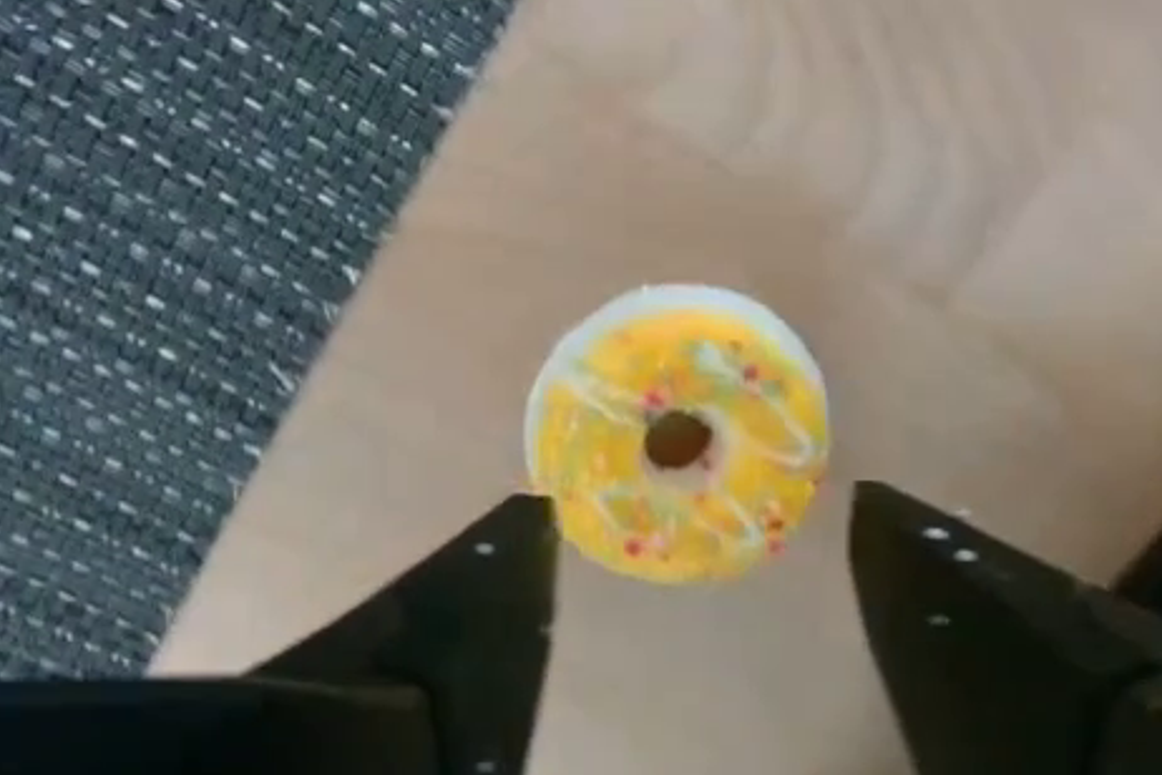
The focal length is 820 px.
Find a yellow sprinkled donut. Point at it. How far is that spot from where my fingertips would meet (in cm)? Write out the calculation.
Where the fingertips would meet: at (706, 514), depth: about 10.9 cm
Yellow sprinkled donut: at (677, 421), depth: about 13.0 cm
Ahead = object depth - fingertip depth = 13.0 - 10.9 = 2.1 cm
Right of the fingertips: about -0.2 cm
Down from the fingertips: about -1.1 cm
Total distance = sqrt(ahead^2 + right^2 + down^2) = sqrt(2.1^2 + (-0.2)^2 + (-1.1)^2) = 2.4 cm
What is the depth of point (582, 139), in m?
0.12
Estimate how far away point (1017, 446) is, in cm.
15.0
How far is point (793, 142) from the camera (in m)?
0.13
